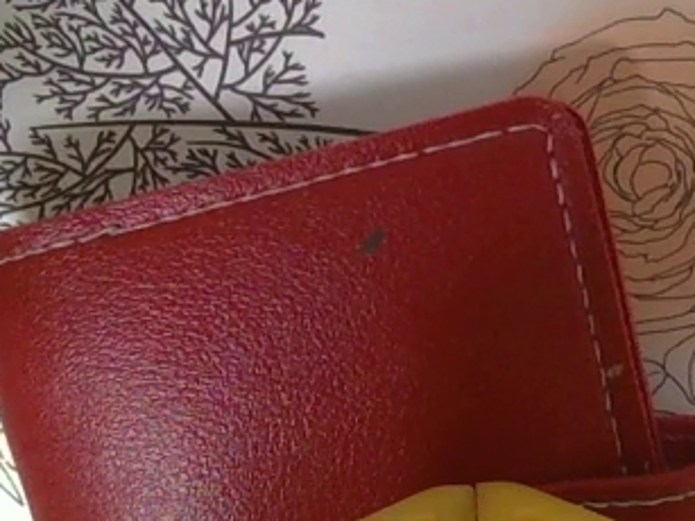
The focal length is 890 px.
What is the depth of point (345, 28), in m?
0.108
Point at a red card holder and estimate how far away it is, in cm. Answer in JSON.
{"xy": [299, 340], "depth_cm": 9.7}
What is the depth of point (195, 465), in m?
0.100
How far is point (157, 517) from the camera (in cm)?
10.1
